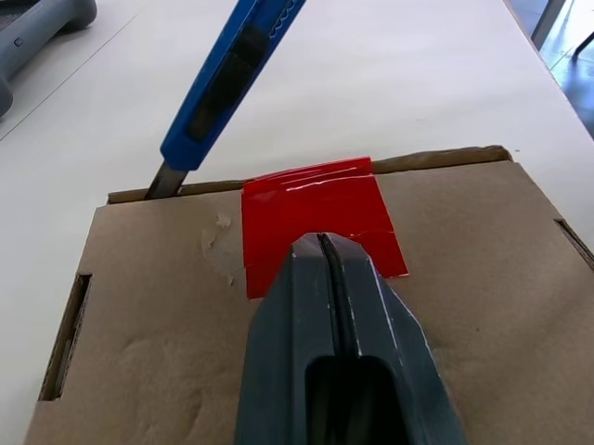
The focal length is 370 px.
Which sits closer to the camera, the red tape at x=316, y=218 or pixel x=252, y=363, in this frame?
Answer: Pixel x=252, y=363
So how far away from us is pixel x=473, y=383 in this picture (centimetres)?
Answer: ~8.3 cm
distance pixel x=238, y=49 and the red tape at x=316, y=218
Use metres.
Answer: ~0.053 m
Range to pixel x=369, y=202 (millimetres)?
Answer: ~118 mm
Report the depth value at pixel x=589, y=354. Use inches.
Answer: ~3.3 in
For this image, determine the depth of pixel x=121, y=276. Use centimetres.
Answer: ~10.7 cm
